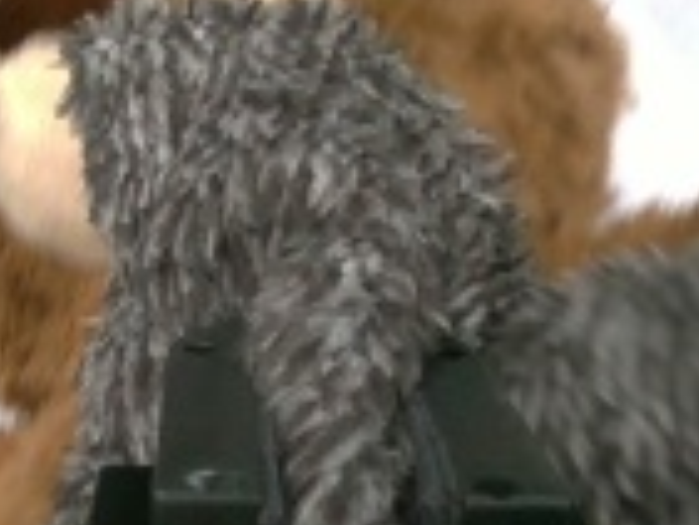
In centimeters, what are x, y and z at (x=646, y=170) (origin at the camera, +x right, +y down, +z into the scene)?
(7.3, -2.2, 28.2)

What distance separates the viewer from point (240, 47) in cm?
13.6

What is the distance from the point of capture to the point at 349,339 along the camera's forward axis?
0.297ft

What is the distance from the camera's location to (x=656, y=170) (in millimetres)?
282

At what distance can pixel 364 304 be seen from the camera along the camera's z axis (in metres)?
0.094

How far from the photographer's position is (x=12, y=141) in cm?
15.1

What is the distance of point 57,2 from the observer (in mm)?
164

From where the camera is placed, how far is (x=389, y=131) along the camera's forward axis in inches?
4.95

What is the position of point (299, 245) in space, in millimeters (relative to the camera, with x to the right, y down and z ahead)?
(-5, -2, 104)

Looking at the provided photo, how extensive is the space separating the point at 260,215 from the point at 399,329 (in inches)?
0.91

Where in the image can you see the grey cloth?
(275,151)

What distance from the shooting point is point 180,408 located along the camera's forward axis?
0.278ft
